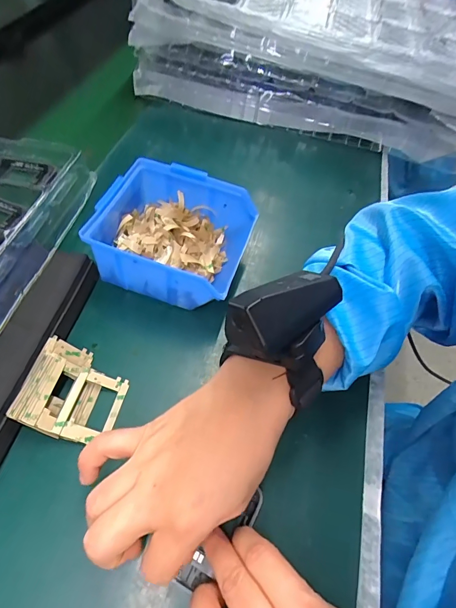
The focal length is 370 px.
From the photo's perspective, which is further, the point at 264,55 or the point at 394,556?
the point at 264,55

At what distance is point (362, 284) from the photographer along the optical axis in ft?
0.777

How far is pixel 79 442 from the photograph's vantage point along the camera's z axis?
10.94 inches

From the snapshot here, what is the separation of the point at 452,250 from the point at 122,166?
37.2 cm

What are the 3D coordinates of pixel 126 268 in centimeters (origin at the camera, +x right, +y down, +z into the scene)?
(-8.9, -3.1, 32.5)

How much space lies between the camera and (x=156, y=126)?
55.8 centimetres

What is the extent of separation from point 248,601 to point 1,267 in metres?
0.300

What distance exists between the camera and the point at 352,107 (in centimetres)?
53.4

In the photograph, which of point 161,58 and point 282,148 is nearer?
point 161,58

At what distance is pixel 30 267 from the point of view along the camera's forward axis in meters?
0.326

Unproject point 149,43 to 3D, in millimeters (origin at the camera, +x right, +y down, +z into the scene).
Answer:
(-105, -345, 491)

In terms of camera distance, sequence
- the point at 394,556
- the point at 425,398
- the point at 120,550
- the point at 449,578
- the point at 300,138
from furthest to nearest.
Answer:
the point at 425,398 > the point at 300,138 > the point at 394,556 > the point at 449,578 > the point at 120,550

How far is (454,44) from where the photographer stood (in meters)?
0.454

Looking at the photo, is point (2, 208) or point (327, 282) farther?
point (2, 208)

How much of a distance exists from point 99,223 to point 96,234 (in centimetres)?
1.1

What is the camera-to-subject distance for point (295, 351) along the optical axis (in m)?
0.203

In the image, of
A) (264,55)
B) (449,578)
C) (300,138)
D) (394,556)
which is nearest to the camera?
(449,578)

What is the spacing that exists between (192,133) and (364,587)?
22.66 inches

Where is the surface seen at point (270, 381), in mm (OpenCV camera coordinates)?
(26, 47, 223)

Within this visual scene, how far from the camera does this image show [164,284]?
0.332 meters

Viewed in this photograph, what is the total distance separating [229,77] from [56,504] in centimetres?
54.4

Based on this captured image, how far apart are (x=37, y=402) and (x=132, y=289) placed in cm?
13.1

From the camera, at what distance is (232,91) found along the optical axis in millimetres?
539
